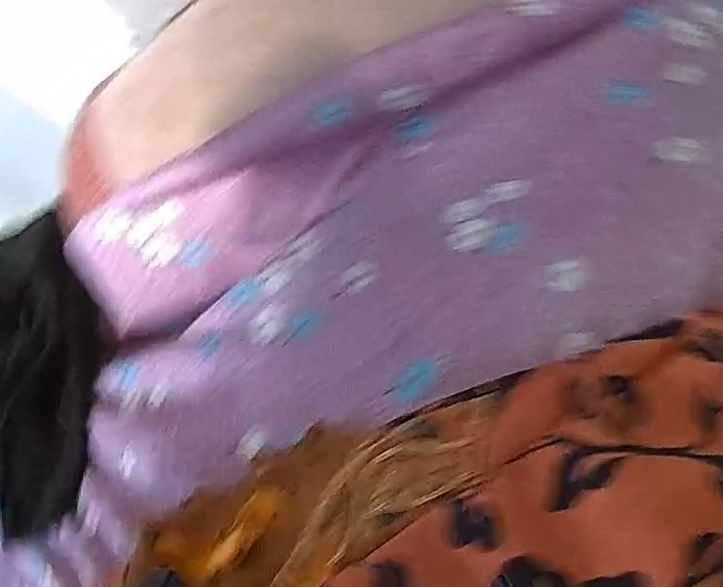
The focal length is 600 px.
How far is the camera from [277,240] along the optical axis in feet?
1.506

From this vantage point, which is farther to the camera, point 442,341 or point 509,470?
point 442,341

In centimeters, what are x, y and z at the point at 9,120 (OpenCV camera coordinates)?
(-46.5, -25.9, 69.4)

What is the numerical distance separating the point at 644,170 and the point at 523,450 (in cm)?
17.2

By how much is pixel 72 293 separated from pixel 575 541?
518 mm

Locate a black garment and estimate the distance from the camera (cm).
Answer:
(27, 374), 50.9 cm

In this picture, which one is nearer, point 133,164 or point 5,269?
point 133,164

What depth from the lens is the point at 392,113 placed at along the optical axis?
43.1 centimetres

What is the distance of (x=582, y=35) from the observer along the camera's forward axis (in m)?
0.383

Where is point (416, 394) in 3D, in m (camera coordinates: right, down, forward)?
(0.026, 0.048, 0.284)

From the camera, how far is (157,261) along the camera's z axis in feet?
1.656

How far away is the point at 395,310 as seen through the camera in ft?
1.098

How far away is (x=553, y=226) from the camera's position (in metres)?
0.302

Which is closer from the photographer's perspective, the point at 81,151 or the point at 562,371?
the point at 562,371

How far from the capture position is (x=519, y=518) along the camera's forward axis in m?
0.191

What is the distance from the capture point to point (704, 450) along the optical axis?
17.1 centimetres

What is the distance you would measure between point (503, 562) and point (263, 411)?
19.6 cm

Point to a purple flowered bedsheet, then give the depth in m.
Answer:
[515, 139], 0.370 m
